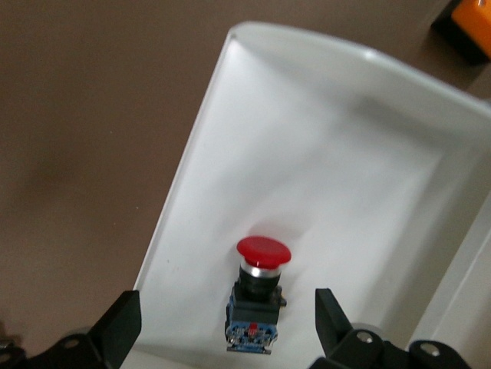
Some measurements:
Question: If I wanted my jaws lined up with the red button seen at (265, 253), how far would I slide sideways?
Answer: 25 mm right

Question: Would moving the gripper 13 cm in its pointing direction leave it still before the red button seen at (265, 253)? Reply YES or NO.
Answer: NO

